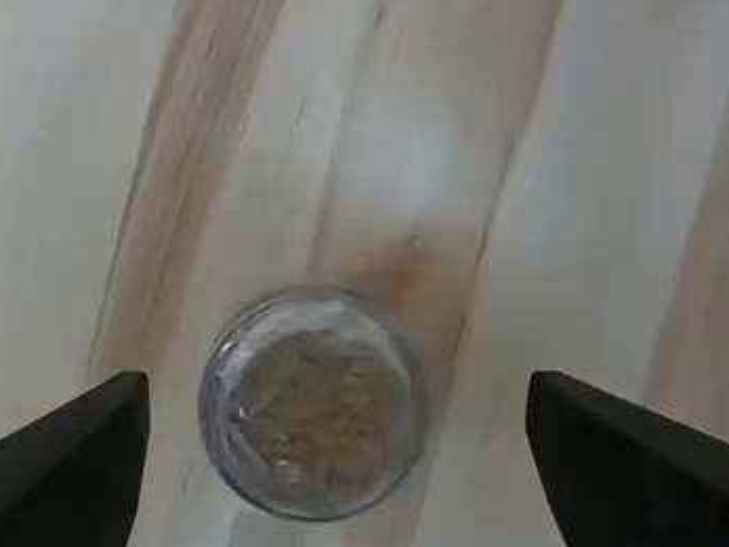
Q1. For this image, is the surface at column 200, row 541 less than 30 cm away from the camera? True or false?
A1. True.

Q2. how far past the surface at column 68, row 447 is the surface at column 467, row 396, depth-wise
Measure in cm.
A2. 9.8 cm.

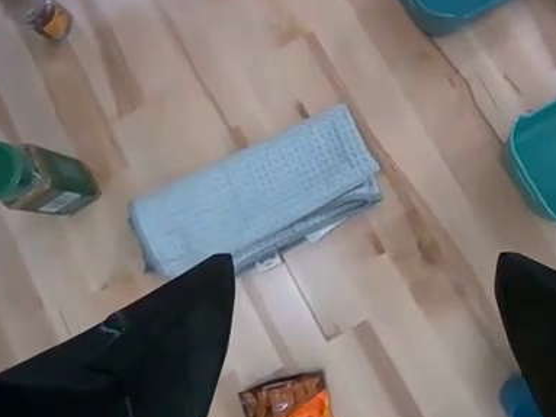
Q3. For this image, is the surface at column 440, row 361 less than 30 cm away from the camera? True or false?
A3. False.

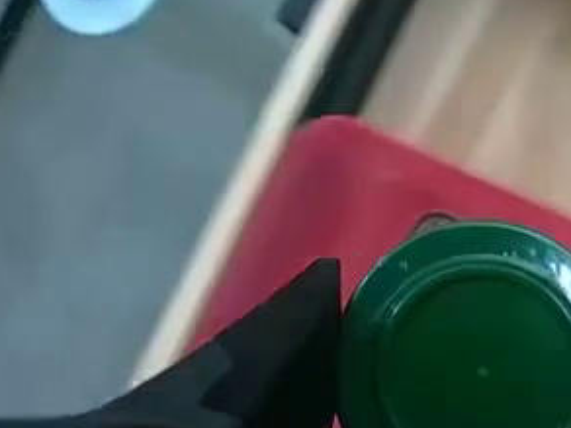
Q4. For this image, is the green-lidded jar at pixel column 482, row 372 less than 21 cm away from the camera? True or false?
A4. True.

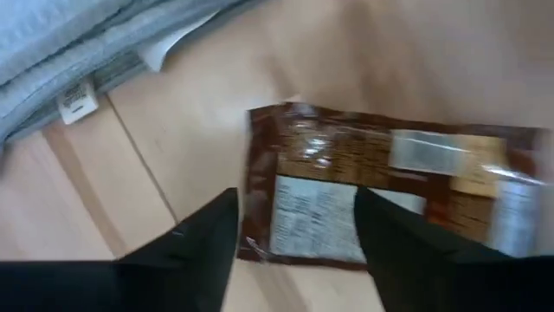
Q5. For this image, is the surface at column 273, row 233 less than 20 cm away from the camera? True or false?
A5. True.

